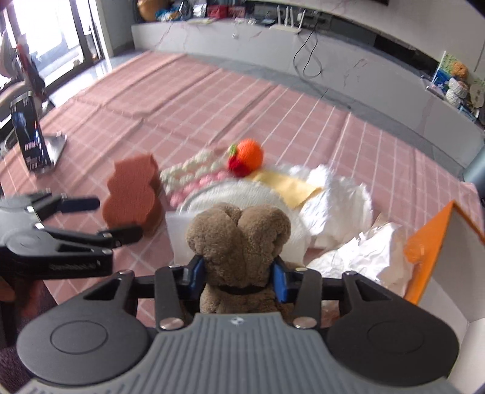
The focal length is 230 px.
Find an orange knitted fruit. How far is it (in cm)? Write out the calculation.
Location: (250, 152)
Opposite edges: (238, 144), (261, 163)
Span in pixels = √((261 - 238)² + (163 - 144)²) = 30 px
Physical span ≈ 4.3 cm
Distance = focal length × physical span / span in pixels = 230 × 4.3 / 30 = 33.0 cm
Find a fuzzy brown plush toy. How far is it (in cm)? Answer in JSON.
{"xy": [239, 244], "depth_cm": 13.0}
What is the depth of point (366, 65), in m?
1.003
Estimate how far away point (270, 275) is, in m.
0.130
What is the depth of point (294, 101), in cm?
44.6
